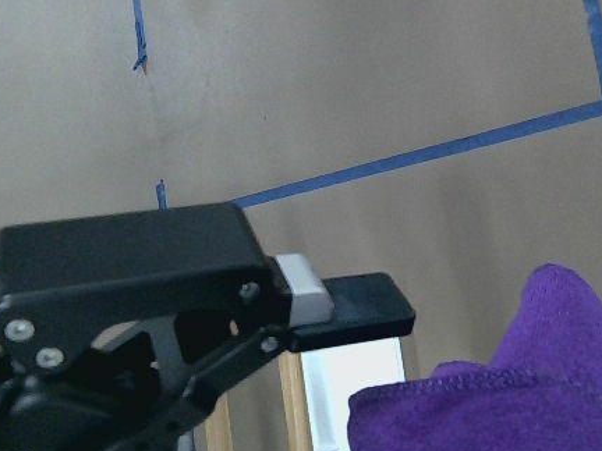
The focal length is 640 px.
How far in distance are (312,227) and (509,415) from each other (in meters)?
0.365

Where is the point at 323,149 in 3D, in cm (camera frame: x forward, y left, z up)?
(52.4, -1.9, 6.1)

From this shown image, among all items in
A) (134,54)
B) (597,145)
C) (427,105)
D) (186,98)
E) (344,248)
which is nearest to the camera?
(597,145)

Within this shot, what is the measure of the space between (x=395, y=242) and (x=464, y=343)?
0.298 feet

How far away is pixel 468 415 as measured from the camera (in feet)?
0.567

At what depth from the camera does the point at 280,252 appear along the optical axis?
0.548 meters

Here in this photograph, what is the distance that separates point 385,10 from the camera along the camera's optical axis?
1.619 ft

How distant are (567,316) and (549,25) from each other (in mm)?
285

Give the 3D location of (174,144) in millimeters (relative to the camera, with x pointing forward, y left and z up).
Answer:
(623, 119, 77)

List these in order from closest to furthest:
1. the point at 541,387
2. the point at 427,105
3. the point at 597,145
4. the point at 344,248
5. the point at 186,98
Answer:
the point at 541,387, the point at 597,145, the point at 427,105, the point at 344,248, the point at 186,98

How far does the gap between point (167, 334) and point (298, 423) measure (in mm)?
258

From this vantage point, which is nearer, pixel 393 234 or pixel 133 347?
pixel 133 347

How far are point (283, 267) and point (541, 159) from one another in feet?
0.967

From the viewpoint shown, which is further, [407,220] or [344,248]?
[344,248]

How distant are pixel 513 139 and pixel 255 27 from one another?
25.3 cm

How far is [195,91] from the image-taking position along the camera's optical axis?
0.608 meters

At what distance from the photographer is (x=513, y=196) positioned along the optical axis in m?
0.433

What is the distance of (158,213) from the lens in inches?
6.89

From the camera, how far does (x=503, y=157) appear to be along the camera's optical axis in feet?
1.434

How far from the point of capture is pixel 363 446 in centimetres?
17.8

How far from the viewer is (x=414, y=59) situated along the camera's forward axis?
1.568 feet

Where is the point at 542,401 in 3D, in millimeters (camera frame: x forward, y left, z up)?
(172, -66, -48)

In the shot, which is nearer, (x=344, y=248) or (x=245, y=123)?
(x=344, y=248)
